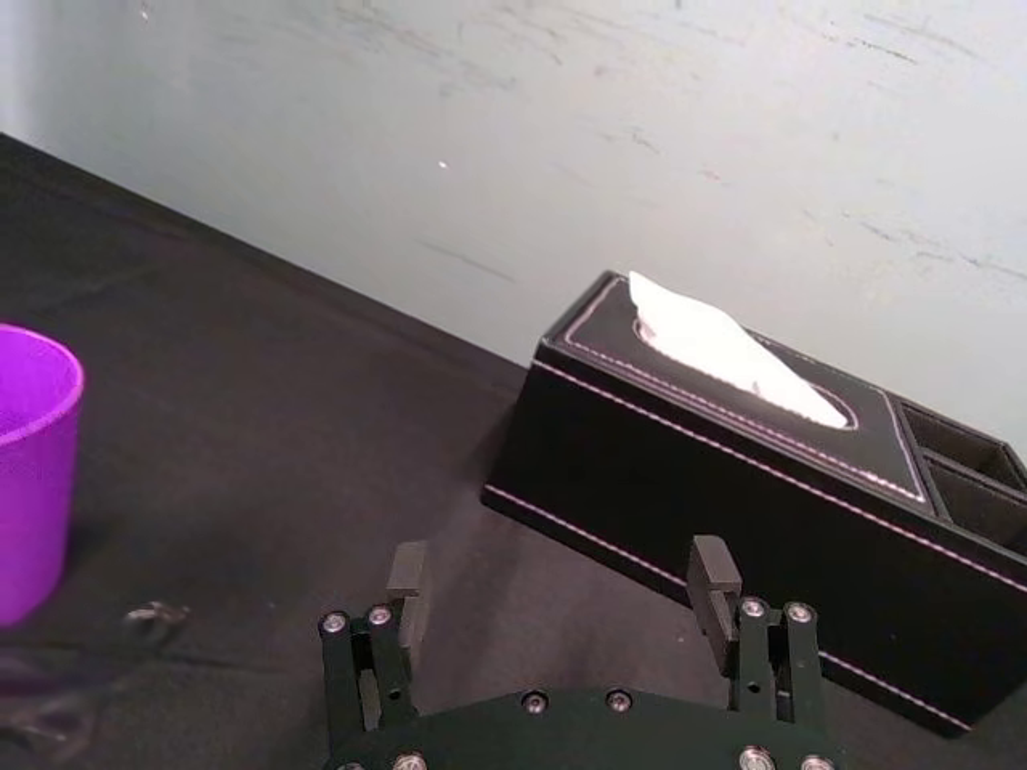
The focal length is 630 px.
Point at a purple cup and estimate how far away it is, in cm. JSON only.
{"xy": [29, 466], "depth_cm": 16.8}
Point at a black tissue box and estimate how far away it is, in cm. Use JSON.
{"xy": [730, 483], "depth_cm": 26.2}
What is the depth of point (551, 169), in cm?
63.3
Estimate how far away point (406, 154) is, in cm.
67.8
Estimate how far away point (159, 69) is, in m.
0.740
